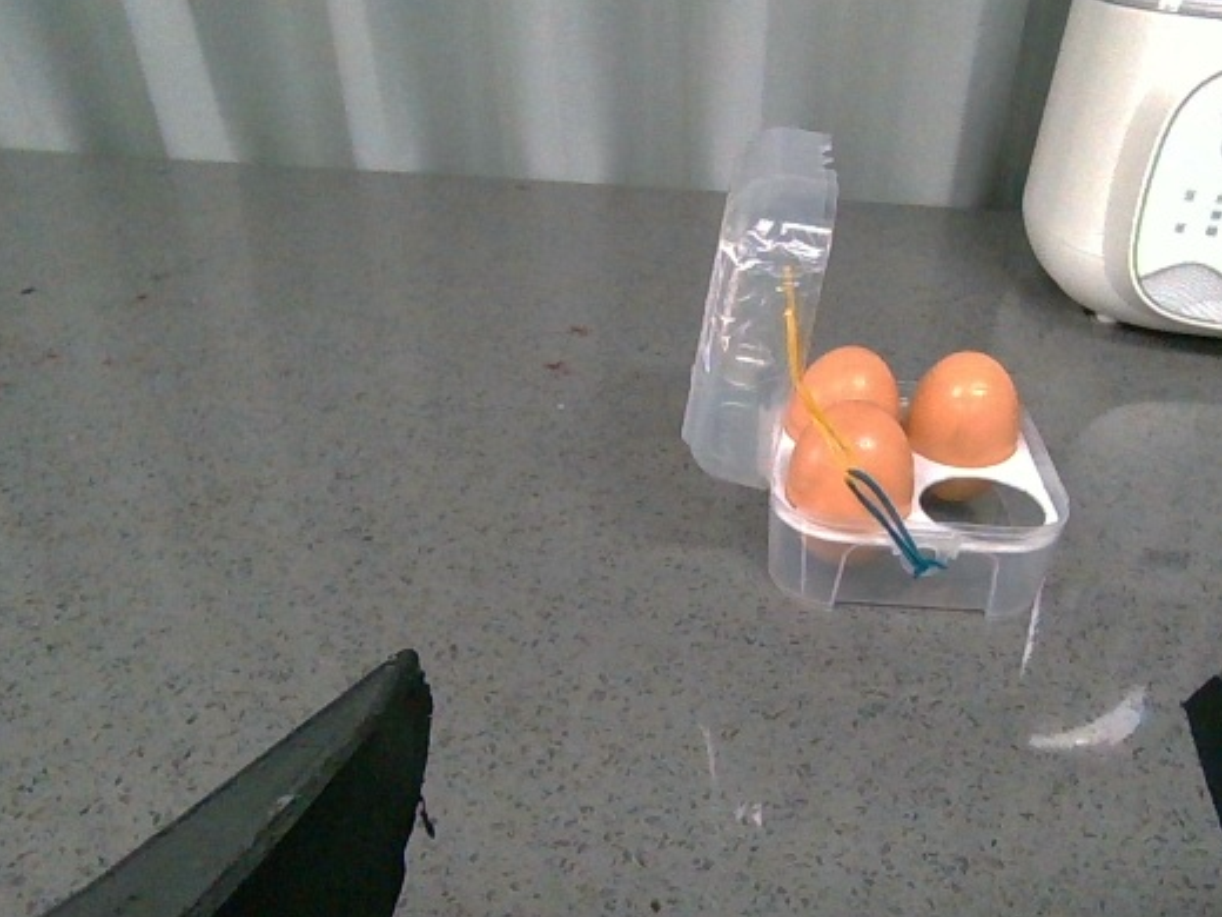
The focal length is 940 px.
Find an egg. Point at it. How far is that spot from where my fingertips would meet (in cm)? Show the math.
Where the fingertips would meet: pixel (809, 687), depth ≈ 10.2 cm
Egg: pixel (873, 433), depth ≈ 30.7 cm
Ahead = object depth - fingertip depth = 30.7 - 10.2 = 20.5 cm
Right of the fingertips ≈ 3.9 cm
Down from the fingertips ≈ -3.9 cm
Total distance = sqrt(ahead^2 + right^2 + down^2) = sqrt(20.5^2 + 3.9^2 + (-3.9)^2) = 21.2 cm
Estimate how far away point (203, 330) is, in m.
0.490
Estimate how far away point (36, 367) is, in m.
0.445
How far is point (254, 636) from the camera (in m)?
0.296
